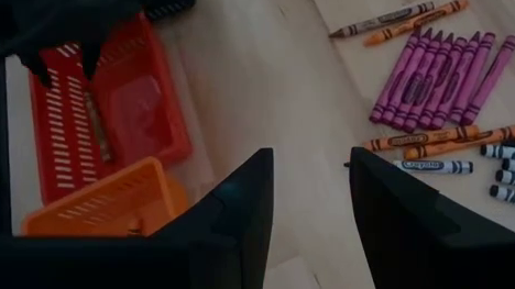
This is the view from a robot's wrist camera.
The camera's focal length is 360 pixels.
(1) For the next grasp on the brown-orange crayon stick at pixel 458,4, shift left or shift right?
Solution: My answer: right.
(2) Along the approach direction, how far is the brown-orange crayon stick at pixel 458,4 past the fingertips?
Solution: Roughly 21.5 centimeters.
(3) Tell me whether the orange basket at pixel 123,207 is left or right of the end effector.
Solution: Going by the photo, left.
(4) Tell me the along-axis distance from the gripper's tips to the red basket at pixel 133,90.
Solution: Around 22.8 centimeters forward.
(5) Given the wrist camera frame, should the end effector be moved up or down to point directly at the brown-orange crayon stick at pixel 458,4?
Solution: The gripper should go up.
(6) Can you tell how far the orange basket at pixel 123,207 is from the camera?
Solution: Roughly 28.8 centimeters.
(7) Where does the red basket at pixel 133,90 sit laterally compared with the fingertips?
Solution: My estimate is 14.9 centimeters left.
